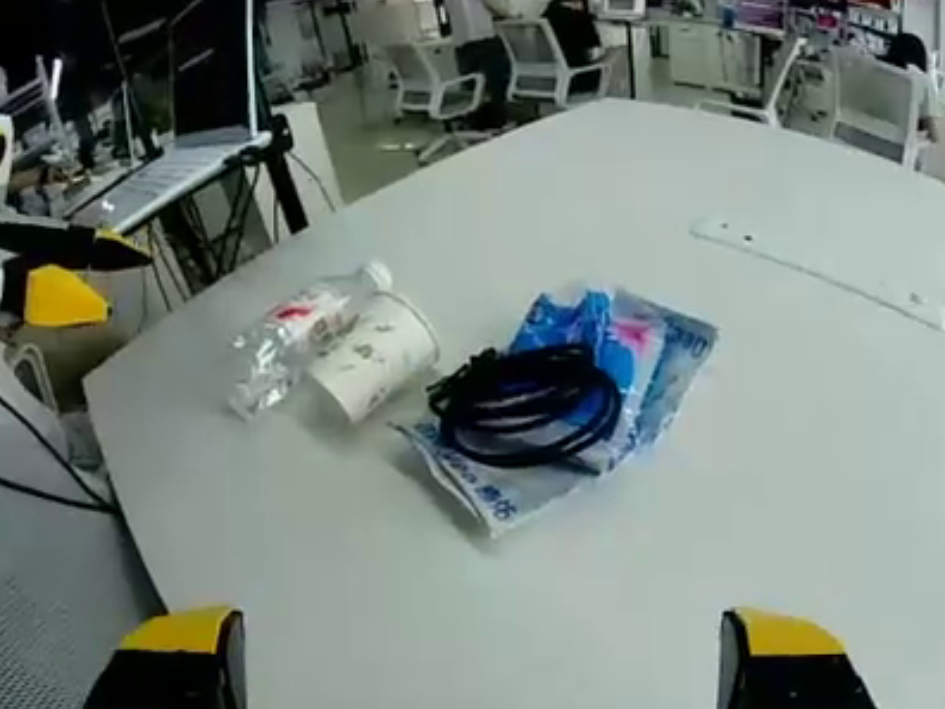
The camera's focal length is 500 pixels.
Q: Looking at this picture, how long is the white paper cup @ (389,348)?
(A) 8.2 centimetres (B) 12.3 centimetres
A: (A) 8.2 centimetres
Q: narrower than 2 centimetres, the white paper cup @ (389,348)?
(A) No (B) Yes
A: (A) No
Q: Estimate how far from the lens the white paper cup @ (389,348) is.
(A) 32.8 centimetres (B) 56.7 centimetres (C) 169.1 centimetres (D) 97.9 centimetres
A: (A) 32.8 centimetres
